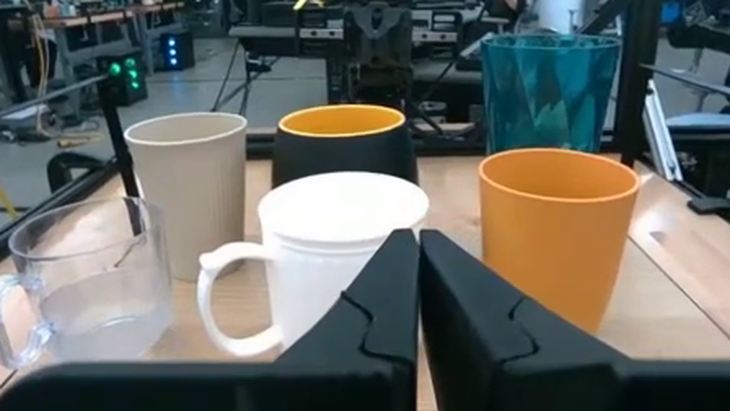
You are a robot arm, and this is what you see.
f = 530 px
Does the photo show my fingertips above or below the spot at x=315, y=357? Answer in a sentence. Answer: In the photo, the fingertips are above the spot at x=315, y=357.
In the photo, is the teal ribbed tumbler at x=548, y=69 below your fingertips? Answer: No.
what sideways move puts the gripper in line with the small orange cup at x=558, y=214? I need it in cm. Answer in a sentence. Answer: I'd say 7.5 centimetres right.
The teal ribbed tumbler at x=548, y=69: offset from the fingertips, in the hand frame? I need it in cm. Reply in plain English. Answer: 9.7 centimetres right, 0.1 centimetres up and 22.1 centimetres forward to reach the teal ribbed tumbler at x=548, y=69.
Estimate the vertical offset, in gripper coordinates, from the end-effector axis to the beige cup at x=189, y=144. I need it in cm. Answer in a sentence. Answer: The up/down move of the end effector in its own frame that lines it up with the beige cup at x=189, y=144 is 4.6 centimetres down.
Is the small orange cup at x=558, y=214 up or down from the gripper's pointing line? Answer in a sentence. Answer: In gripper coordinates, pointing straight at the small orange cup at x=558, y=214 requires the gripper to move down.
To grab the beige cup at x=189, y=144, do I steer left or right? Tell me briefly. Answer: The beige cup at x=189, y=144? left.
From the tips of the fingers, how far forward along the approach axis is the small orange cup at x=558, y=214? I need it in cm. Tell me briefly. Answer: 12.0 centimetres.
